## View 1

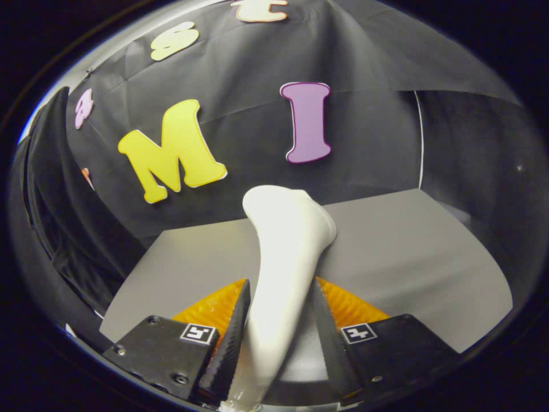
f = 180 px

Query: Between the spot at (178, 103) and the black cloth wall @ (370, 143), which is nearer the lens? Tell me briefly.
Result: That would be the spot at (178, 103).
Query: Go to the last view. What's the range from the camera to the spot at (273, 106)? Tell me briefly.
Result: That's 46.4 cm.
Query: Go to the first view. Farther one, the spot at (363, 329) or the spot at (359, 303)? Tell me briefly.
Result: I'd go with the spot at (359, 303).
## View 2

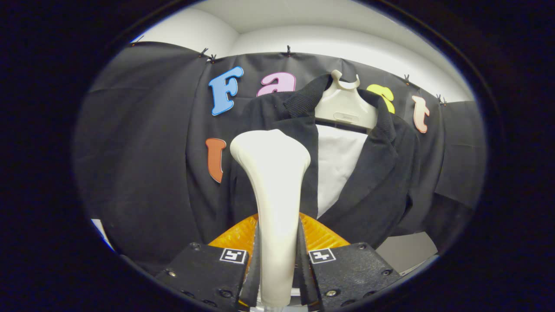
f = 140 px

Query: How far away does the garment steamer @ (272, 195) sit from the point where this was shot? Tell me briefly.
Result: Close to 11.6 cm.
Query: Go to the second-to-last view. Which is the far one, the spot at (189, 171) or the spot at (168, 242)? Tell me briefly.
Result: It's the spot at (189, 171).
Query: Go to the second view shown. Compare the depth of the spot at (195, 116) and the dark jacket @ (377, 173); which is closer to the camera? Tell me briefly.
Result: Pretty sure it's the dark jacket @ (377, 173).
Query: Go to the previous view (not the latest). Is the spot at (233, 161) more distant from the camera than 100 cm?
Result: no
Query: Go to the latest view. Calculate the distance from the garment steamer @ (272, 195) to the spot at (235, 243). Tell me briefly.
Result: Looks like 5.7 cm.
